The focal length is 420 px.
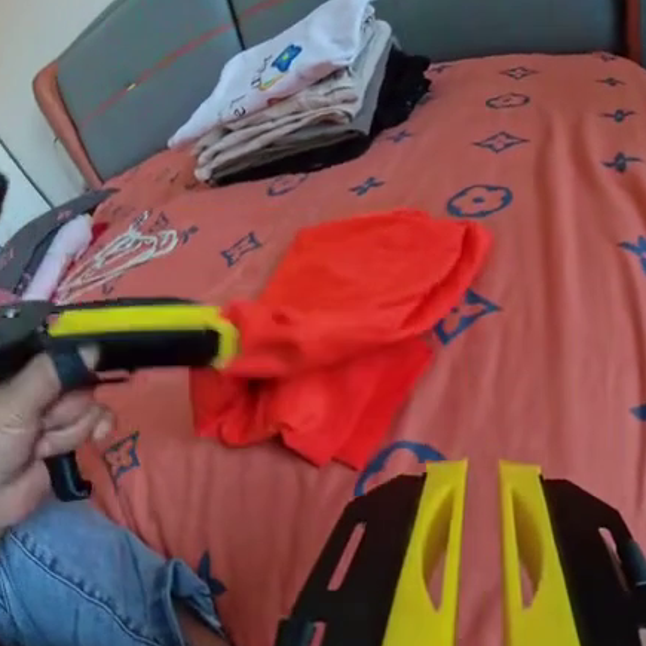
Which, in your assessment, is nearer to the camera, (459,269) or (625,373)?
(625,373)

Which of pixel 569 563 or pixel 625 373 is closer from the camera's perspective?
pixel 569 563

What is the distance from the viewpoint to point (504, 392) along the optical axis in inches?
9.86

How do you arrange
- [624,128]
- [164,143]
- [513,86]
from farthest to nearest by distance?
1. [164,143]
2. [513,86]
3. [624,128]

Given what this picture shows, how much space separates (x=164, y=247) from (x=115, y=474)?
42.5 cm

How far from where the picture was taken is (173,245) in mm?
703

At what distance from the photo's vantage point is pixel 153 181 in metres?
1.163

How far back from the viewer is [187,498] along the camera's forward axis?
33.2cm

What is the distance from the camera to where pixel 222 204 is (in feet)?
2.389

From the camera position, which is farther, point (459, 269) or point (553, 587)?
point (459, 269)

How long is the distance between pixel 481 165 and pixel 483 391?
12.69 inches

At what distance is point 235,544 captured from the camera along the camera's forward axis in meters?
0.286

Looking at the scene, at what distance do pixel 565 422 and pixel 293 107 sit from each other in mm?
598

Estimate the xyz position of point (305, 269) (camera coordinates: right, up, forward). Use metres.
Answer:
(-0.019, 0.053, 0.433)

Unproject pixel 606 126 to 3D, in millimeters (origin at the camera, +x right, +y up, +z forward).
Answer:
(325, 281, 442)

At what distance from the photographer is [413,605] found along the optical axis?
0.062m

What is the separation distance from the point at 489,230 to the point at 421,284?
98mm

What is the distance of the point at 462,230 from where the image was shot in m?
0.360

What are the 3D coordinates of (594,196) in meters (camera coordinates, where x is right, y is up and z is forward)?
(0.244, 0.140, 0.348)

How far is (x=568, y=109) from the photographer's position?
0.510 meters

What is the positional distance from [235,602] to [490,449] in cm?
21.6

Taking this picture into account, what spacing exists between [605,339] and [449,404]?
0.119 meters

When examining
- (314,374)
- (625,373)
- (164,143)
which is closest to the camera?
(625,373)
